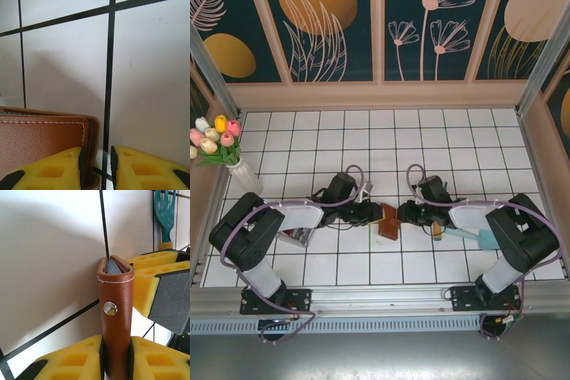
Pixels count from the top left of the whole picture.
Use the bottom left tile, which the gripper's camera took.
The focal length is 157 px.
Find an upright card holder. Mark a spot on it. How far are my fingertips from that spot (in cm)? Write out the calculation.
Where the fingertips would meet: at (117, 343), depth ≈ 9.4 cm
Upright card holder: at (115, 316), depth ≈ 7.1 cm
Forward = object depth - fingertip depth = 7.1 - 9.4 = -2.3 cm
Right of the fingertips ≈ -0.1 cm
Down from the fingertips ≈ -2.0 cm
Total distance = sqrt(forward^2 + right^2 + down^2) = sqrt((-2.3)^2 + (-0.1)^2 + (-2.0)^2) = 3.0 cm
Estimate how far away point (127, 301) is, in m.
0.070
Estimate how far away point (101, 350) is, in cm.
7.3
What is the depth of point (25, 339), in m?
0.095
